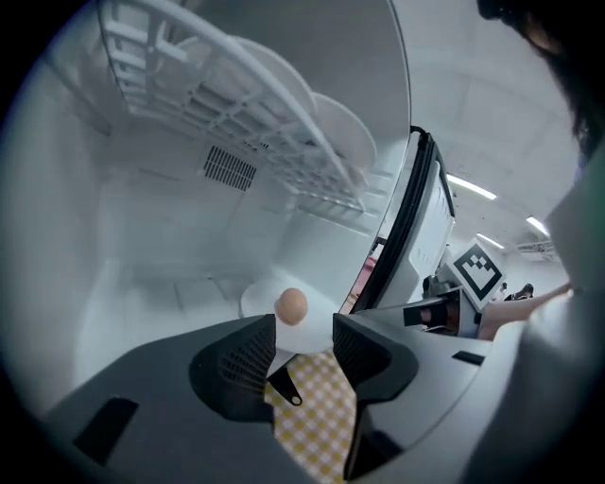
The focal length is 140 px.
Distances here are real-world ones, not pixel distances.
How far is point (256, 302) from point (216, 289)? Reply in plain English.
distance from point (256, 302) to point (216, 289) is roughly 6.6 cm
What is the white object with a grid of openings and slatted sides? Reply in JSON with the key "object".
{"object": "wire-style basket or rack"}
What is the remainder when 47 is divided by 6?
The remainder is 5.
What's the z-distance of point (283, 190) from the camera? Reply in plain English.
Point (283, 190) appears at a camera distance of 30.8 cm.
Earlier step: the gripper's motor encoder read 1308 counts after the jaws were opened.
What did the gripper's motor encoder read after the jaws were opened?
The encoder read 1308 counts.
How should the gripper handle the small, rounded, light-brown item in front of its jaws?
Close the jaws slowly and grip it gently, since it could be fragile or roll away.
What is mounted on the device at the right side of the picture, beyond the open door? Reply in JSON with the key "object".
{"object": "black and white square fiducial marker"}
